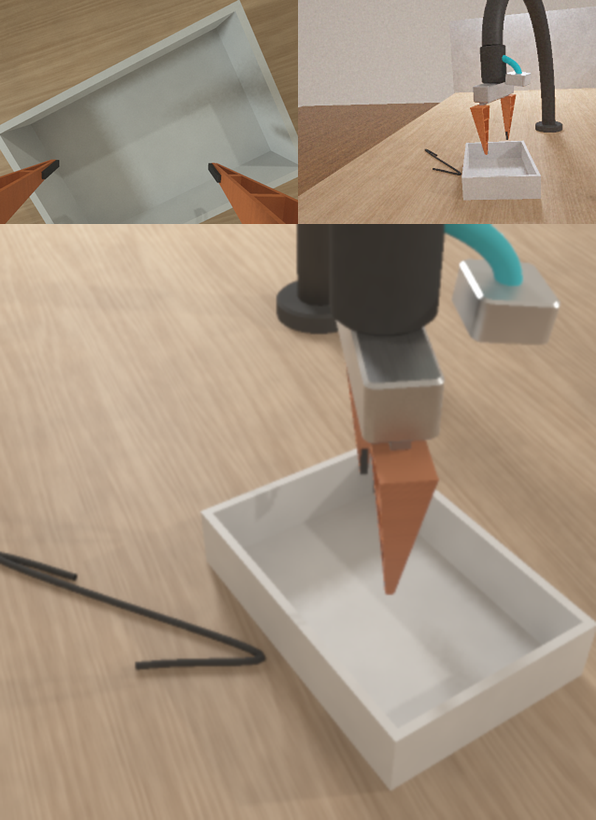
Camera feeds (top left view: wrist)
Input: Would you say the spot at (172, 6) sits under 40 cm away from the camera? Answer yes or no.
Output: yes
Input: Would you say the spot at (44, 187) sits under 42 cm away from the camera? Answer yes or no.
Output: yes
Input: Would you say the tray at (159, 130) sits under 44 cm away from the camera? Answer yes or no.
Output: yes
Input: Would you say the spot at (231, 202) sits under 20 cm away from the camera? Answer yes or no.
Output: yes
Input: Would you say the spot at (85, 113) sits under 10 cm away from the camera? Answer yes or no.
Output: no
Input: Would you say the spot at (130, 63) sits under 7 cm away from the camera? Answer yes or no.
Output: no
